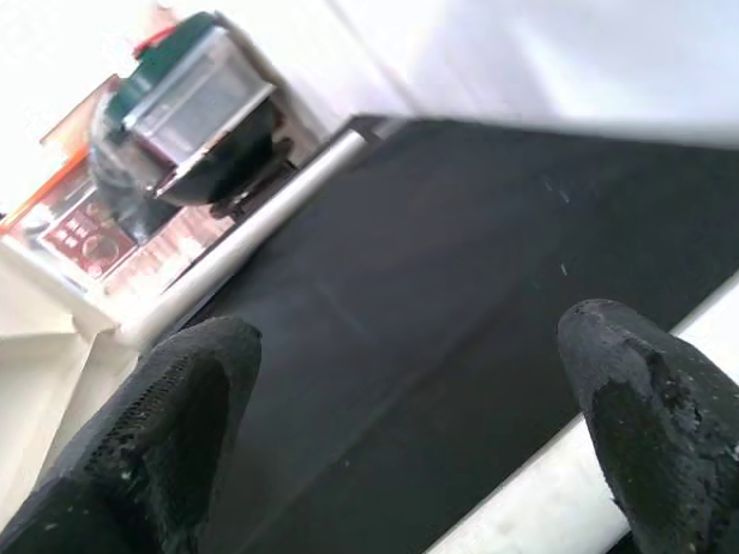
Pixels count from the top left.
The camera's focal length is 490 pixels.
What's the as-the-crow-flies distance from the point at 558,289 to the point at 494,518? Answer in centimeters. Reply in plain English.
The straight-line distance between the point at 558,289 and the point at 494,518 is 11.5 centimeters.
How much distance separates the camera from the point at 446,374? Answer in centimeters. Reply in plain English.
The point at 446,374 has a depth from the camera of 25.0 centimeters.
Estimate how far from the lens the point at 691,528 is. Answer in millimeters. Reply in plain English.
Measured from the camera, the point at 691,528 is 65 millimeters away.
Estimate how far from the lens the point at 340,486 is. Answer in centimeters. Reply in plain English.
From the viewpoint of this photo, the point at 340,486 is 24.3 centimeters away.
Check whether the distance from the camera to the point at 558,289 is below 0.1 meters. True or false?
False.
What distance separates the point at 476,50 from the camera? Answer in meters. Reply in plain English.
From the viewpoint of this photo, the point at 476,50 is 0.381 meters away.
